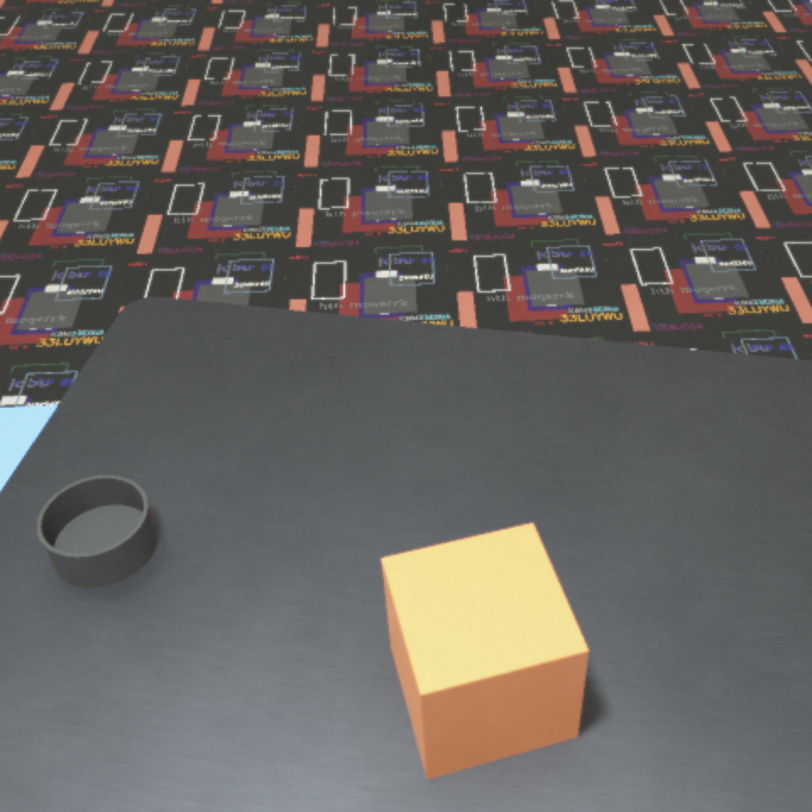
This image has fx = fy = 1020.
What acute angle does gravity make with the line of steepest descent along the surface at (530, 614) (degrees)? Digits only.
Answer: 90
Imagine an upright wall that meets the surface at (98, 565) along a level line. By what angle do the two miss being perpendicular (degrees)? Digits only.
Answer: 90
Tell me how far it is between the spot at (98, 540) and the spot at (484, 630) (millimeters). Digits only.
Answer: 181
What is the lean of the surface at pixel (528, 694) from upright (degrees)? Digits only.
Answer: 0
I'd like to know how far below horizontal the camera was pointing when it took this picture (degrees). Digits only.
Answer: 43
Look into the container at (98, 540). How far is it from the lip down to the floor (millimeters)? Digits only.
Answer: 16
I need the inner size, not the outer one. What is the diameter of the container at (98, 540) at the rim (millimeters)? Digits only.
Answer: 39
